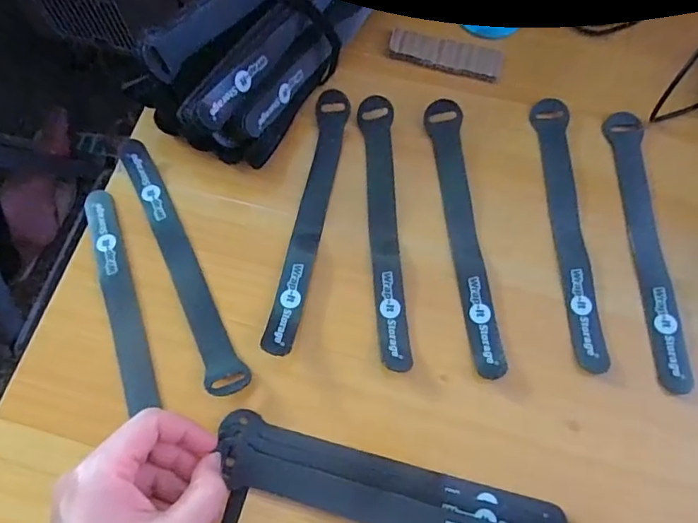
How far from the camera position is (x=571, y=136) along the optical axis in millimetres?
395

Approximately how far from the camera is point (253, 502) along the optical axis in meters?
0.291

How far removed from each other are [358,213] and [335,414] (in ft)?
0.453

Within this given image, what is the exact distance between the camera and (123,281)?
1.116ft

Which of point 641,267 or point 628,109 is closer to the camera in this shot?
point 641,267

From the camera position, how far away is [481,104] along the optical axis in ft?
1.328

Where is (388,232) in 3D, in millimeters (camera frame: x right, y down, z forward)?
(27, -20, 356)

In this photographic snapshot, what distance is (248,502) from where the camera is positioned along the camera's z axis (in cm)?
29.0

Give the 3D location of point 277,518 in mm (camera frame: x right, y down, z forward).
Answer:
(-40, 145, 289)

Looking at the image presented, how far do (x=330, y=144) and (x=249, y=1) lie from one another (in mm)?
113

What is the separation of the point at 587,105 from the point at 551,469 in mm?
277

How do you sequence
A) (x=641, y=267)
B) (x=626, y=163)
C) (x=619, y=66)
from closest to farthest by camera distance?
(x=641, y=267), (x=626, y=163), (x=619, y=66)

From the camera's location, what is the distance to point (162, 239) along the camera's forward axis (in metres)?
0.351

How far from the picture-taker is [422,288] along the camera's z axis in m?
0.339

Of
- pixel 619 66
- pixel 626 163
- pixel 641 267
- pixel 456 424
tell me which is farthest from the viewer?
pixel 619 66

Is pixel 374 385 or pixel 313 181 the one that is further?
pixel 313 181

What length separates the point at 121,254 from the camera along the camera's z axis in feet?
1.138

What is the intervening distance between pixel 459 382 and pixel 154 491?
0.185 metres

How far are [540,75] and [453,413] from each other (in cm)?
28.3

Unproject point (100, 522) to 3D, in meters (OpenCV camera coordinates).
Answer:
(-0.111, 0.117, 0.230)

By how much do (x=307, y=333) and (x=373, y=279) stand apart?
56mm

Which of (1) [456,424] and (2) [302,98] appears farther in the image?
(2) [302,98]

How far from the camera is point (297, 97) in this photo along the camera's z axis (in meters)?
0.379
